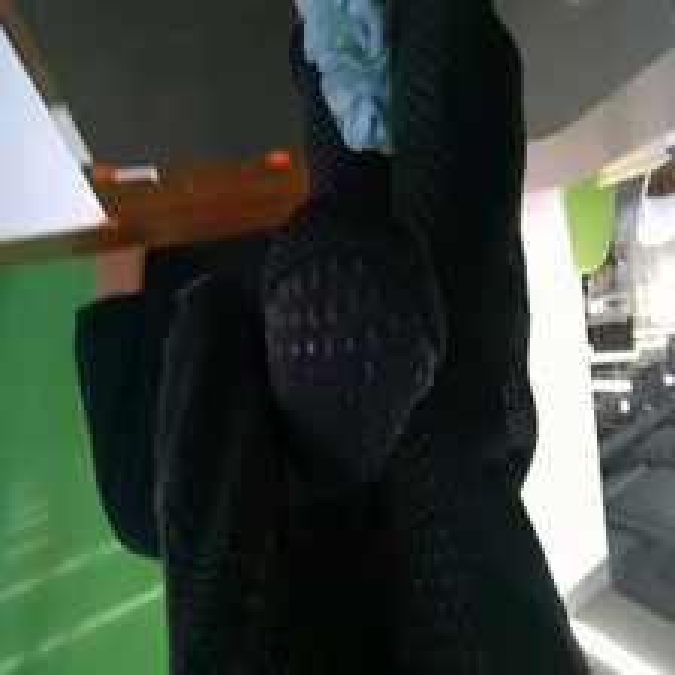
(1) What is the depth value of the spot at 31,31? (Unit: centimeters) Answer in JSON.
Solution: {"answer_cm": 13.6}
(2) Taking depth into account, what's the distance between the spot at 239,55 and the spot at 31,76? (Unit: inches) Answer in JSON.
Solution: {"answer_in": 3.6}
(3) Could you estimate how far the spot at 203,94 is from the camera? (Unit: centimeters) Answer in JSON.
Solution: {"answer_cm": 18.8}
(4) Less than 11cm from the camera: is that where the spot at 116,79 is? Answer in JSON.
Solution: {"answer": false}
